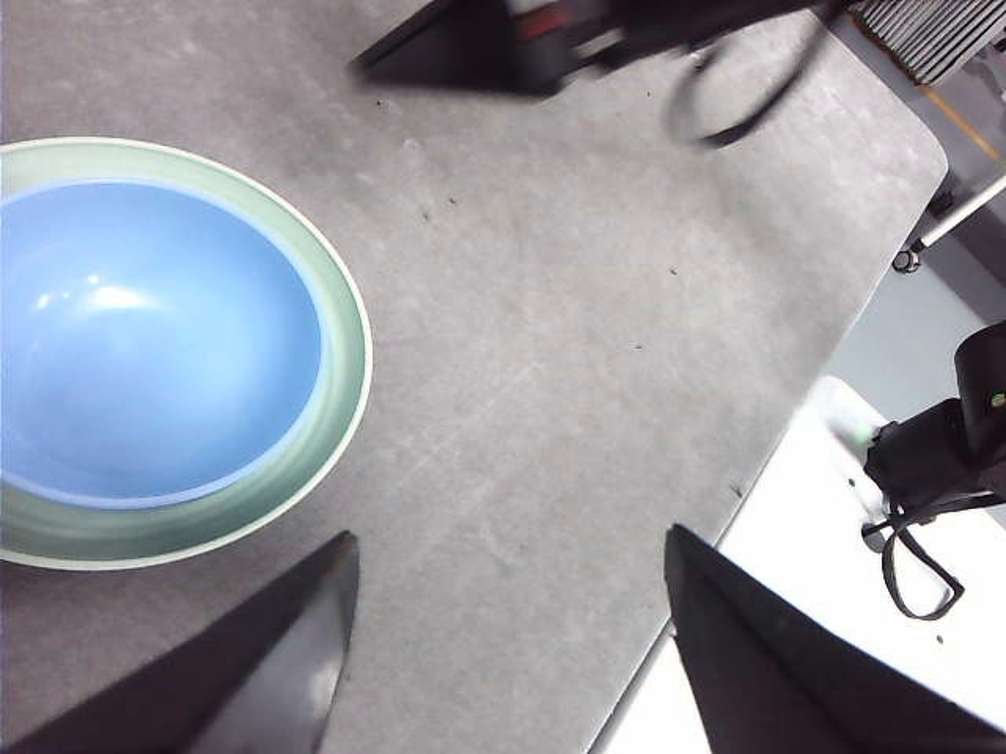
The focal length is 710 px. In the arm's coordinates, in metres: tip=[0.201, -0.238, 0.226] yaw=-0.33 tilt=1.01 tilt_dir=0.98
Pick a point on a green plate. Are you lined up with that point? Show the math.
Green plate: at (43, 533)
Spot straight below the gripper: (322, 733)
Gap right in the picture ≈ -0.103 m
Gap up in the picture ≈ 0.042 m
Picture right, in the arm's axes = (cos(yaw), sin(yaw)) = (cos(-0.33), sin(-0.33)) = (0.946, -0.324)
Picture up, in the arm's axes = (-sin(yaw), cos(yaw)) = (0.324, 0.946)
Move = gap right × picture right + gap up × picture up = -0.103 × (0.946, -0.324) + 0.042 × (0.324, 0.946) = (-0.084, 0.073) m
Target = tip + move = (0.201, -0.238) + (-0.084, 0.073) = (0.117, -0.165) m
Length of the move = √((-0.084)² + 0.073²) = 0.111 m
Lined up (within 0.02 m)? 0.111 ≥ 0.02, so no
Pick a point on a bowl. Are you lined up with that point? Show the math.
Bowl: at (186, 380)
Spot straight below the gripper: (322, 733)
Gap right in the picture ≈ -0.079 m
Gap up in the picture ≈ 0.121 m
Picture right, in the arm's axes = (cos(yaw), sin(yaw)) = (cos(-0.33), sin(-0.33)) = (0.946, -0.324)
Picture up, in the arm's axes = (-sin(yaw), cos(yaw)) = (0.324, 0.946)
Move = gap right × picture right + gap up × picture up = -0.079 × (0.946, -0.324) + 0.121 × (0.324, 0.946) = (-0.036, 0.140) m
Target = tip + move = (0.201, -0.238) + (-0.036, 0.140) = (0.165, -0.098) m
Length of the move = √((-0.036)² + 0.140²) = 0.145 m
Lined up (within 0.02 m)? 0.145 ≥ 0.02, so no
